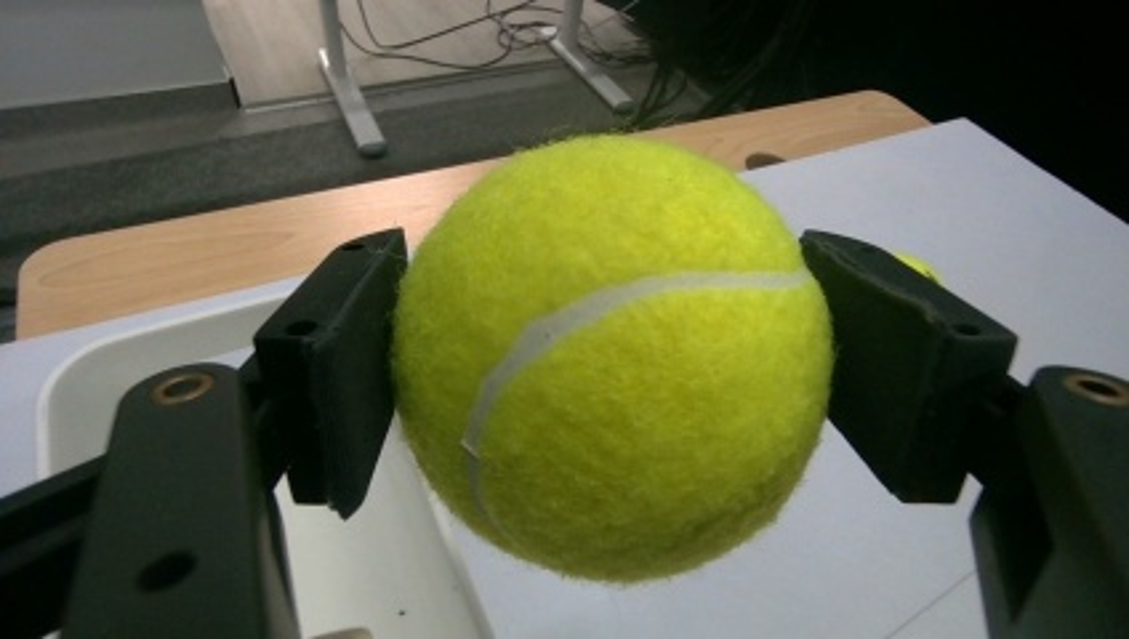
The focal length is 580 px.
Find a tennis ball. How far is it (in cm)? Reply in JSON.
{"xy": [613, 334], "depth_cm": 7.3}
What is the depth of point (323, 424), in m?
0.077
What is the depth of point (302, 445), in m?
0.079
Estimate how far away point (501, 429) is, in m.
0.078
